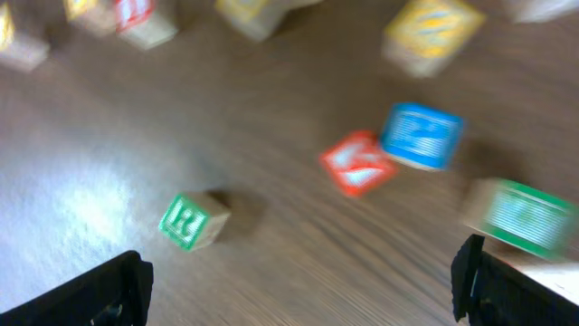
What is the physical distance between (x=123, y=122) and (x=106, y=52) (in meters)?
0.071

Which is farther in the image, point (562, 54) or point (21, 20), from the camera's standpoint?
point (21, 20)

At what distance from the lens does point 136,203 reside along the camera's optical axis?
0.810 feet

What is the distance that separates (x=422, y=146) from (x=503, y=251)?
83 millimetres

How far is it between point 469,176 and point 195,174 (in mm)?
195

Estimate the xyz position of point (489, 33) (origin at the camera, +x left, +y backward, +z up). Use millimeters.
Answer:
(-131, -188, 83)

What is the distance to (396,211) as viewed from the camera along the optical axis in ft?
0.633

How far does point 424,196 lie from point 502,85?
8.4 cm

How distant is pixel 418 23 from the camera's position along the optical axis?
17.0 cm

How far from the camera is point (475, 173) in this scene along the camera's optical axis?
0.182 metres

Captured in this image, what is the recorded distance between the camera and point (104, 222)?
254 millimetres

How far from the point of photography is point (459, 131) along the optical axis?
0.187 m

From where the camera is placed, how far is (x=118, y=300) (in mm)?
78

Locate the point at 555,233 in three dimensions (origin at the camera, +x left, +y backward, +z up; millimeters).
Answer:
(-132, -144, -35)

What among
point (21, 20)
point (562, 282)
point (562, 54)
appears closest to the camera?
point (562, 282)

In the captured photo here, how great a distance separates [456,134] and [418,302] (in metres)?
0.109

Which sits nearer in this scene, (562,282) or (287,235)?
(562,282)

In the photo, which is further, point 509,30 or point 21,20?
point 21,20

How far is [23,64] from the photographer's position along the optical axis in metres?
0.294

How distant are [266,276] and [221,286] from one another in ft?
0.123

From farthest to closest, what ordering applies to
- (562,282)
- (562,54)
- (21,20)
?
(21,20)
(562,54)
(562,282)

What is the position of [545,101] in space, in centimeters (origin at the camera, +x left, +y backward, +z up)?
(-15.7, -17.6, 3.6)

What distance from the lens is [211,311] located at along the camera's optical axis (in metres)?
0.221
